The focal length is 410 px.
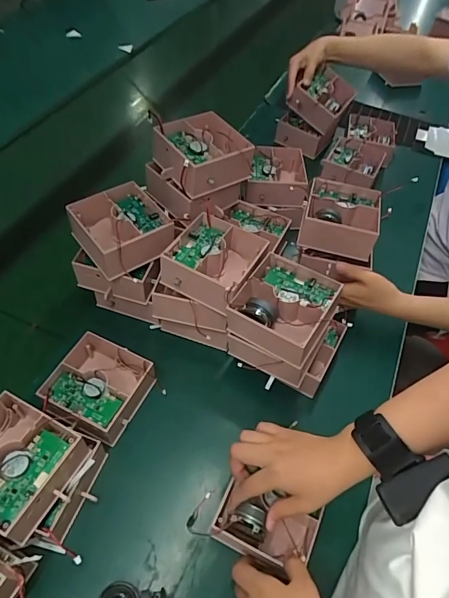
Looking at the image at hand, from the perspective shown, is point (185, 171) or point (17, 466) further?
point (185, 171)

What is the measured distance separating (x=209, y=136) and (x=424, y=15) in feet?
6.825

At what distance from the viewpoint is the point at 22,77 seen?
45.28 inches

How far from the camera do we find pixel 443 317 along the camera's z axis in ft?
1.882

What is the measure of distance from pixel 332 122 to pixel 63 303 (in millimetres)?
582

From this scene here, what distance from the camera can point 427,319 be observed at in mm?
579

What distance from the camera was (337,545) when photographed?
442 millimetres

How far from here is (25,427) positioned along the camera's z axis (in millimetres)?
448

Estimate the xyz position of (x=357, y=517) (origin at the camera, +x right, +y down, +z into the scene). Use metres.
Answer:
(0.147, 0.240, 0.450)

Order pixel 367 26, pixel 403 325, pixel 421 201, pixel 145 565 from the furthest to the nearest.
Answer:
pixel 367 26
pixel 421 201
pixel 403 325
pixel 145 565

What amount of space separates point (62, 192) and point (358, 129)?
2.065ft

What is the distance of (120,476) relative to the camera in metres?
0.477

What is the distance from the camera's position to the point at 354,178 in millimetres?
780

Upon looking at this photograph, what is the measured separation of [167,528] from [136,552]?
3.8 cm

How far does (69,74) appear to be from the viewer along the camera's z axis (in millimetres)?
1180

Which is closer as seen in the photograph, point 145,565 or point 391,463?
point 391,463

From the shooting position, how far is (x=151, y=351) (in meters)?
0.617

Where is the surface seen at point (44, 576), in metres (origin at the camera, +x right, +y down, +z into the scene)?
(-0.178, 0.275, 0.407)

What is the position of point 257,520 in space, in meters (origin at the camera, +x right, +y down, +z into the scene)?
(0.033, 0.221, 0.408)

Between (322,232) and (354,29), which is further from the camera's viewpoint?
(354,29)

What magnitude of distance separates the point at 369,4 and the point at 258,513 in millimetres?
1331

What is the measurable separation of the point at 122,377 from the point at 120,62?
0.991 m

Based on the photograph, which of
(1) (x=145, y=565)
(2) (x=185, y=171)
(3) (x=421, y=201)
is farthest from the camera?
(3) (x=421, y=201)
